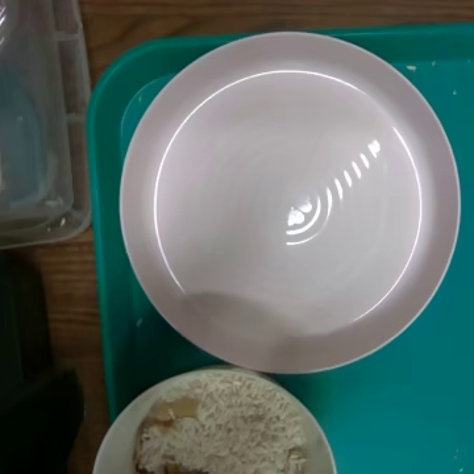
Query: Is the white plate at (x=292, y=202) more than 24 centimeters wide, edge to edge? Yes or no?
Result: no
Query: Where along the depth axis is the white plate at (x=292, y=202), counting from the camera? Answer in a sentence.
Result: Relative to the camera, the white plate at (x=292, y=202) sits at a depth of 25.1 centimeters.
